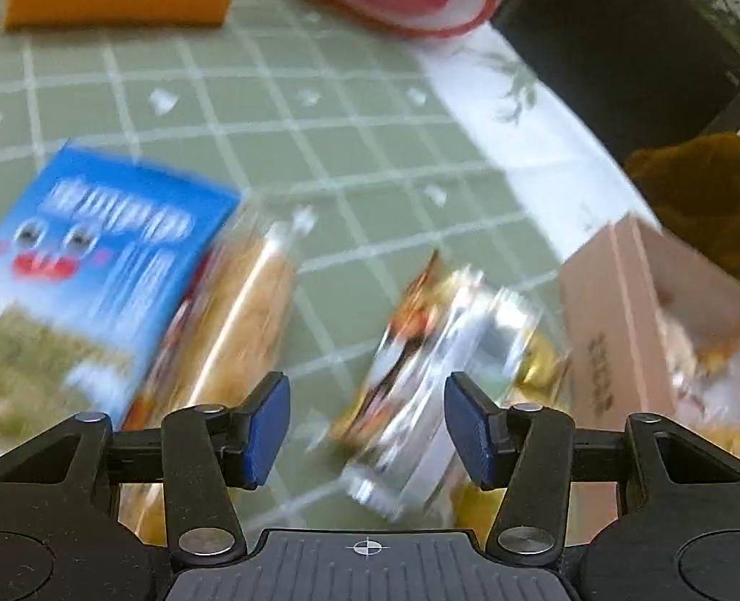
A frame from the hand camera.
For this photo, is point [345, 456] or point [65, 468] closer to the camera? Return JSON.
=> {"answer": "point [65, 468]"}
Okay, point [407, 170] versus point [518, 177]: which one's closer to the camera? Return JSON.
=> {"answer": "point [407, 170]"}
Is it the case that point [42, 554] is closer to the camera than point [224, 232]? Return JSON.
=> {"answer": true}
